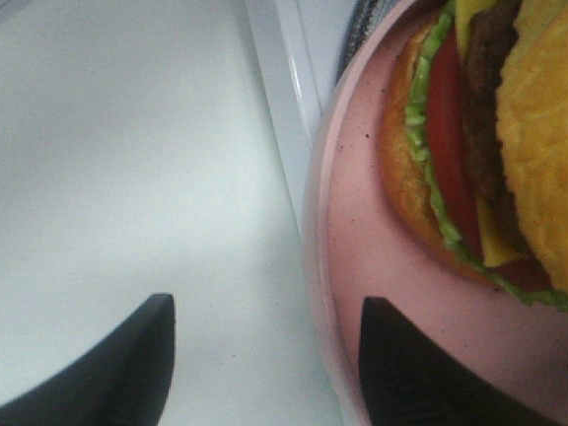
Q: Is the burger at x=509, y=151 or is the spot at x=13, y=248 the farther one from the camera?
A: the spot at x=13, y=248
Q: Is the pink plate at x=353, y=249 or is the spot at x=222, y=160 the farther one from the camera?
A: the spot at x=222, y=160
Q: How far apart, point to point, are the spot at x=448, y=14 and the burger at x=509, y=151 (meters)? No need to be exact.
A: about 0.06 meters
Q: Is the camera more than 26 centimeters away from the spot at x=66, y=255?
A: no
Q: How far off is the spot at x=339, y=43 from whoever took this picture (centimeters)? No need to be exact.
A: about 19 centimeters
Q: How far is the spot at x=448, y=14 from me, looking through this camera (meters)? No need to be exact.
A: about 0.16 meters
